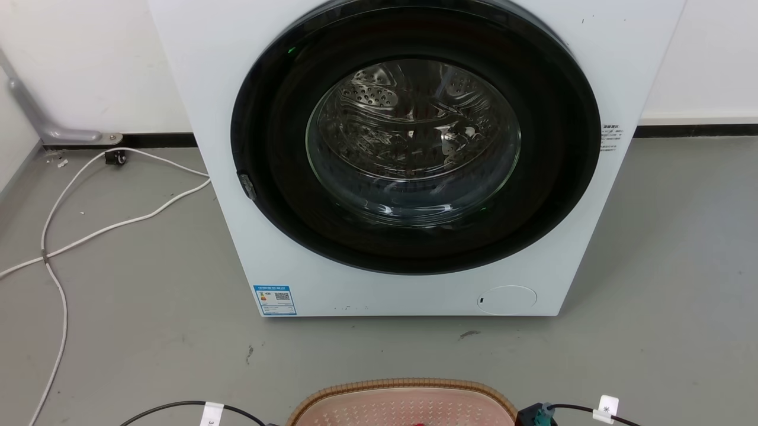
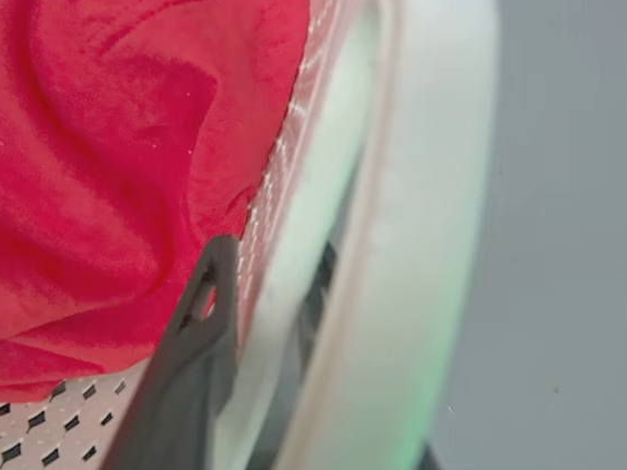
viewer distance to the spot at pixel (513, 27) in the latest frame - 374 mm.
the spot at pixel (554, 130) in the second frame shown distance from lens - 382 mm.
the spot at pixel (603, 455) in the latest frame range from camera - 313 mm.
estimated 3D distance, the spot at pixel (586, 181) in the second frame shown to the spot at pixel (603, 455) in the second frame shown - 171 mm.
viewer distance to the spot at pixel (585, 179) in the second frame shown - 381 mm.
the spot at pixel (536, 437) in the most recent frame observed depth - 307 mm.
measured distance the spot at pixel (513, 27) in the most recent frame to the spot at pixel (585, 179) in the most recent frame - 112 mm.
